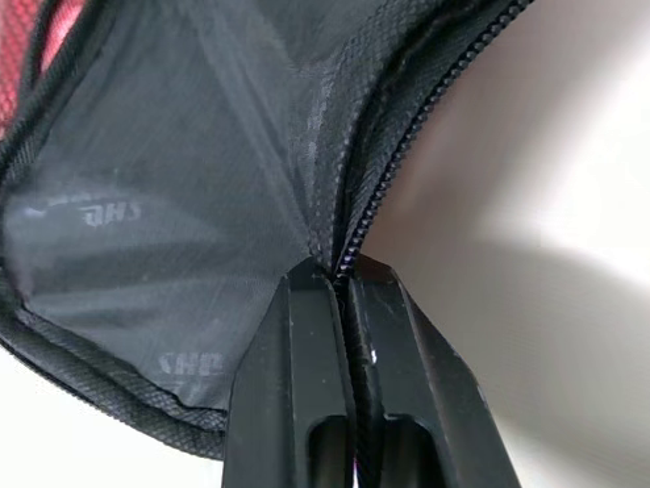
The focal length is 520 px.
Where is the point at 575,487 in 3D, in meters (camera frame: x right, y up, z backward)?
(0.044, -0.043, -0.096)

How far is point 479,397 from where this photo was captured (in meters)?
0.066

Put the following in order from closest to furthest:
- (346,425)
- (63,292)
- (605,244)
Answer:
(346,425), (605,244), (63,292)

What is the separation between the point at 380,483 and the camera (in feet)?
0.217

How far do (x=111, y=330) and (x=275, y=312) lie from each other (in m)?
0.068

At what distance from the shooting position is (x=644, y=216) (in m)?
0.094

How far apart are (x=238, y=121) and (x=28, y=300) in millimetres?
75

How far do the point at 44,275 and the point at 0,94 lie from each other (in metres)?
0.066

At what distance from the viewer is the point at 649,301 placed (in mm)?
94

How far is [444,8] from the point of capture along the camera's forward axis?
72 millimetres

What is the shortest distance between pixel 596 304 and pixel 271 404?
0.065 meters

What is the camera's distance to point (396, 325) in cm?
7.2

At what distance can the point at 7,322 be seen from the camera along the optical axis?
127 millimetres

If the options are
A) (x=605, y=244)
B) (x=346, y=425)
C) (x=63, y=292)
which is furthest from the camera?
(x=63, y=292)

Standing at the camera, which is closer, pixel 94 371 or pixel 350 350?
pixel 350 350

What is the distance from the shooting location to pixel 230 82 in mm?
126

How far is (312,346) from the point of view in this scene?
0.225 feet

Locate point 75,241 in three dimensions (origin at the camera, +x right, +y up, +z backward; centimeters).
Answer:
(-6.7, 0.1, -13.4)

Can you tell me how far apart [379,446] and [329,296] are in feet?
0.073

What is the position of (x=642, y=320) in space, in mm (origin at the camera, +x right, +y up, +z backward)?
(55, -13, -94)

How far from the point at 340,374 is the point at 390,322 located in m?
0.011

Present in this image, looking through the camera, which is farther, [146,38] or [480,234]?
[146,38]

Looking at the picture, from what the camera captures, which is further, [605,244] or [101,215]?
[101,215]
